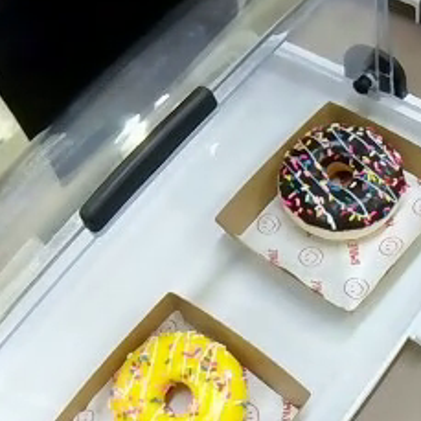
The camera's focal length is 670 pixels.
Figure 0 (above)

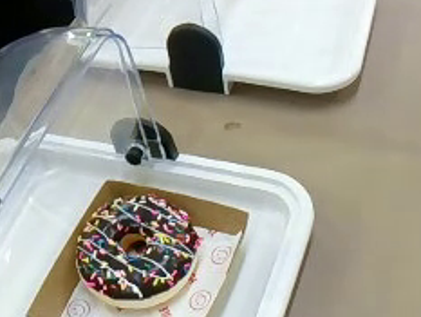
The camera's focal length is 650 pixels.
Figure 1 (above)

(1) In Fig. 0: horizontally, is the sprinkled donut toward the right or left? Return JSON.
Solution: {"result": "right"}
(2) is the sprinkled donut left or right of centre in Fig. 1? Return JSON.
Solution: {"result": "left"}
